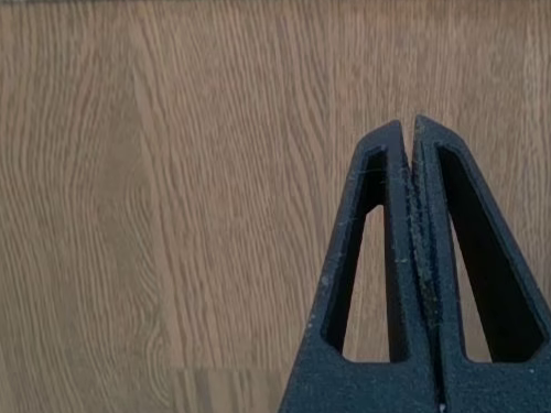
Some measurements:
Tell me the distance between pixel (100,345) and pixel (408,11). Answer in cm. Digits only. 34.2
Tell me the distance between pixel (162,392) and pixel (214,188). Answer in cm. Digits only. 18.0
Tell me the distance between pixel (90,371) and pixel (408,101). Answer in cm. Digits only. 32.7
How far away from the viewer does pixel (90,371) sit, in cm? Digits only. 58.0
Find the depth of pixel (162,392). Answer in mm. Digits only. 577
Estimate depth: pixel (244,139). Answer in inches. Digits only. 19.2
